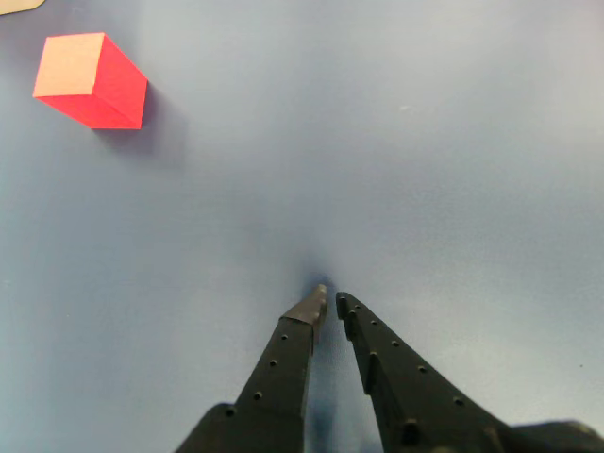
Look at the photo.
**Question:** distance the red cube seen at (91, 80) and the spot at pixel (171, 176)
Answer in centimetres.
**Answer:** 6.1 cm

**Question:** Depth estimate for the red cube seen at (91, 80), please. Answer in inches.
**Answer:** 4.9 in

